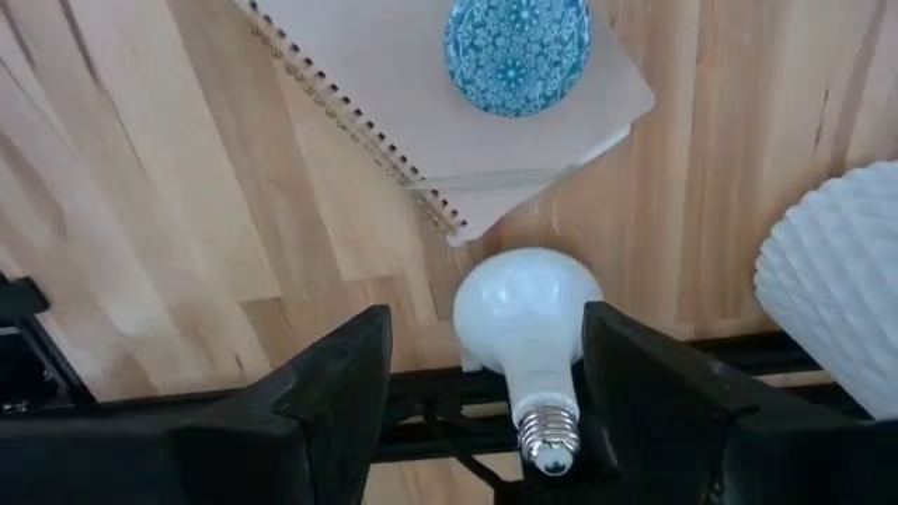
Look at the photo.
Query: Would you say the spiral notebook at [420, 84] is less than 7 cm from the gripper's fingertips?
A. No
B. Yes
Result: A
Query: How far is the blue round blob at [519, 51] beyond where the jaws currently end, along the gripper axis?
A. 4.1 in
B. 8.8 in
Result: A
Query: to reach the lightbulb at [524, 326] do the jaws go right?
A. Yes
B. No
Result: A
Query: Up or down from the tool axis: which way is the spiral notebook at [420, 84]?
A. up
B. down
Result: A
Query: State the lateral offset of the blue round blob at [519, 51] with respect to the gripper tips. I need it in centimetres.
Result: 1.9 cm to the right.
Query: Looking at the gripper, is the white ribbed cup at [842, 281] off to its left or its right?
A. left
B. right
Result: B
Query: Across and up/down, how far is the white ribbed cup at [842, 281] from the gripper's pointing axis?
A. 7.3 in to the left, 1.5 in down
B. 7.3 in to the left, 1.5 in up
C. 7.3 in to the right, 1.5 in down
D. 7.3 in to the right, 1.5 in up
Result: C
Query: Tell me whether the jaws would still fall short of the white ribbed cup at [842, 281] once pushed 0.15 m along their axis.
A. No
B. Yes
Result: A
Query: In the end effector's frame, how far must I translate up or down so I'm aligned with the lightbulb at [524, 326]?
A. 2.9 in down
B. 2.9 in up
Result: A
